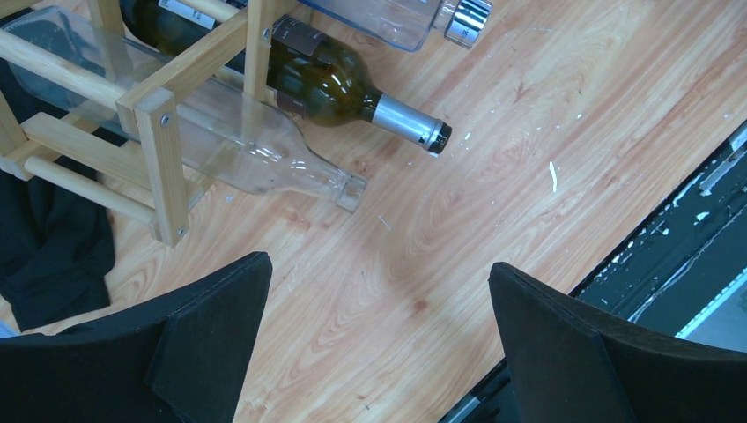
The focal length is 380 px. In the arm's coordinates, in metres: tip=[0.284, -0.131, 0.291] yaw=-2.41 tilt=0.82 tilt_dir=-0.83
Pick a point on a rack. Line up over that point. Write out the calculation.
Rack: at (45, 138)
Going straight down, the gripper lands at: (383, 218)
Error right in the picture: about -0.233 m
Error up in the picture: about 0.061 m
Picture right, in the arm's axes = (cos(yaw), sin(yaw)) = (cos(-2.41), sin(-2.41)) = (-0.744, -0.668)
Picture up, in the arm's axes = (-sin(yaw), cos(yaw)) = (0.668, -0.744)
Move = error right * picture right + error up * picture up = -0.233 * (-0.744, -0.668) + 0.061 * (0.668, -0.744) = (0.214, 0.110) m
Target = tip + move = (0.284, -0.131) + (0.214, 0.110) = (0.498, -0.021) m
Distance to move = sqrt(0.214^2 + 0.110^2) = 0.241 m
Lined up already (within 0.02 m)? 0.241 >= 0.02, so no
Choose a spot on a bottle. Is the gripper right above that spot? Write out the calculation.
Bottle: at (317, 72)
Going straight down, the gripper lands at: (383, 218)
Error right in the picture: about -0.054 m
Error up in the picture: about 0.124 m
Picture right, in the arm's axes = (cos(yaw), sin(yaw)) = (cos(-2.41), sin(-2.41)) = (-0.744, -0.668)
Picture up, in the arm's axes = (-sin(yaw), cos(yaw)) = (0.668, -0.744)
Move = error right * picture right + error up * picture up = -0.054 * (-0.744, -0.668) + 0.124 * (0.668, -0.744) = (0.123, -0.056) m
Target = tip + move = (0.284, -0.131) + (0.123, -0.056) = (0.407, -0.187) m
Distance to move = sqrt(0.123^2 + (-0.056)^2) = 0.135 m
Lined up (within 0.02 m)? 0.135 >= 0.02, so no
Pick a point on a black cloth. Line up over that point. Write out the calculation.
Black cloth: at (55, 229)
Going straight down, the gripper lands at: (383, 218)
Error right in the picture: about -0.339 m
Error up in the picture: about -0.015 m
Picture right, in the arm's axes = (cos(yaw), sin(yaw)) = (cos(-2.41), sin(-2.41)) = (-0.744, -0.668)
Picture up, in the arm's axes = (-sin(yaw), cos(yaw)) = (0.668, -0.744)
Move = error right * picture right + error up * picture up = -0.339 * (-0.744, -0.668) + (-0.015) * (0.668, -0.744) = (0.242, 0.238) m
Target = tip + move = (0.284, -0.131) + (0.242, 0.238) = (0.526, 0.107) m
Distance to move = sqrt(0.242^2 + 0.238^2) = 0.339 m
Lined up already (within 0.02 m)? 0.339 >= 0.02, so no
